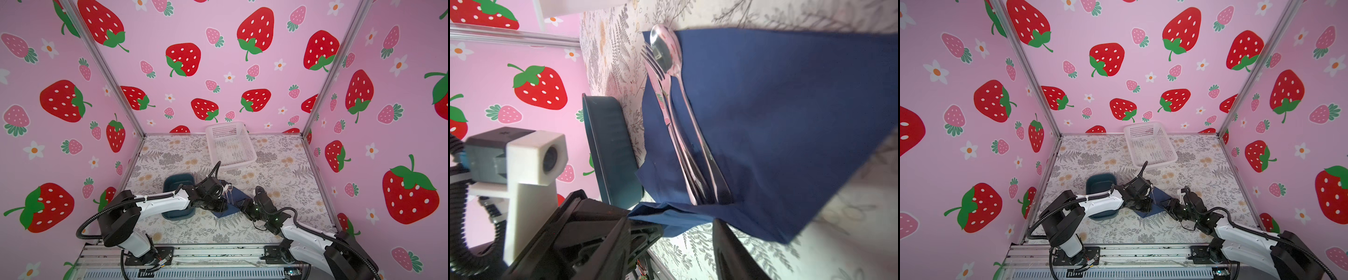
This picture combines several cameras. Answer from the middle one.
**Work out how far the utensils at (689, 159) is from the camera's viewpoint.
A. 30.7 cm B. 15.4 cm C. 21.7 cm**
B

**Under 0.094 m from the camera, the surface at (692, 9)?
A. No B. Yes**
A

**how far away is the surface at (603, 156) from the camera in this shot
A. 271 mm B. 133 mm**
A

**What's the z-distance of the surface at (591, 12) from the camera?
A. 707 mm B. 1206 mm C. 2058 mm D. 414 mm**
D

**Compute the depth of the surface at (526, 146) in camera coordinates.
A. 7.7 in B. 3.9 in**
B

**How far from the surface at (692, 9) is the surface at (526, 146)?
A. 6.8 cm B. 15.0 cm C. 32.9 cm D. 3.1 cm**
B

